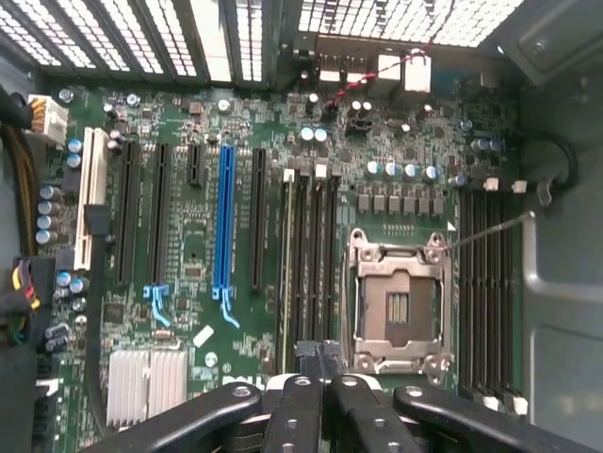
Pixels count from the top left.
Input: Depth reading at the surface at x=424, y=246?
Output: Somewhere near 250 millimeters.
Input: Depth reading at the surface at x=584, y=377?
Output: Somewhere near 212 millimeters.
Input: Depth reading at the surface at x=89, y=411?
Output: Somewhere near 226 millimeters.
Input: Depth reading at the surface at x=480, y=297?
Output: Somewhere near 253 millimeters.
